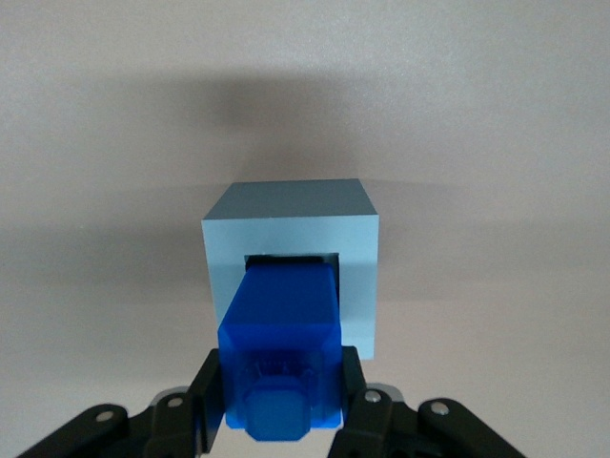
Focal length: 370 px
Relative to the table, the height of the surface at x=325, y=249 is 79 mm.
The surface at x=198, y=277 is 0 mm above the table.
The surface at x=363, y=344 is 78 mm above the table.
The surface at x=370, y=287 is 79 mm above the table.
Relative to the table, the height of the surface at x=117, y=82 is 0 mm.
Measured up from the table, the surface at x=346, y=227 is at 79 mm.
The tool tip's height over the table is 131 mm.
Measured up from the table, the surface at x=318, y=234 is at 79 mm.
